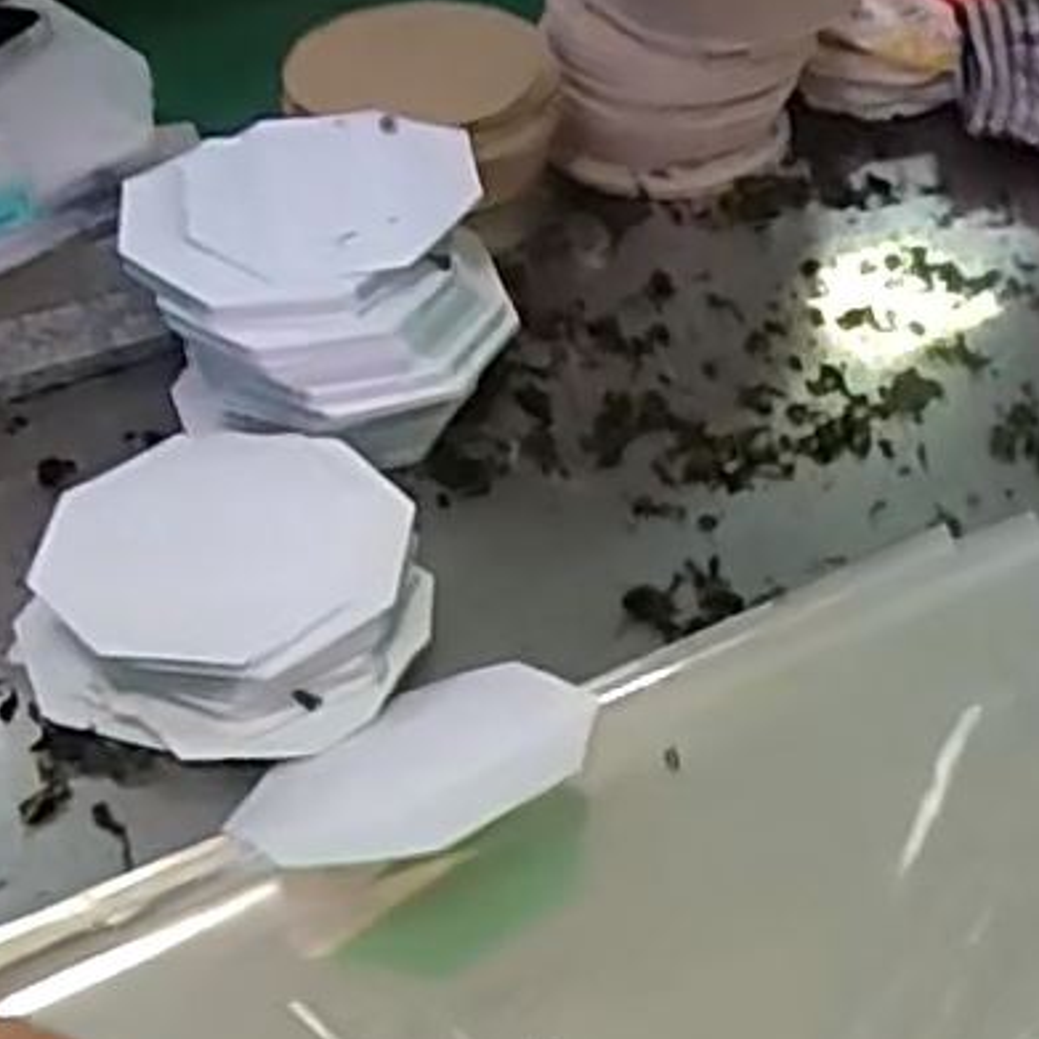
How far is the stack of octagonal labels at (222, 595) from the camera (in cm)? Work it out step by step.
Edges: (15, 619), (431, 616)
Real size ≈ 18.1 cm
Apparent size = √((431 − 15)² + (619 − 616)²) = 416 px
Focal length ≈ 1570 px
Distance from the camera = focal length × real size / apparent size = 1570 × 18.1 / 416 = 68.3 cm
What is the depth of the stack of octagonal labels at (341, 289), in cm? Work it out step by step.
Edges: (128, 275), (500, 277)
Real size ≈ 18.2 cm
Apparent size = √((500 − 128)² + (277 − 275)²) = 372 px
Distance from the camera = focal length × real size / apparent size = 1570 × 18.2 / 372 = 76.8 cm
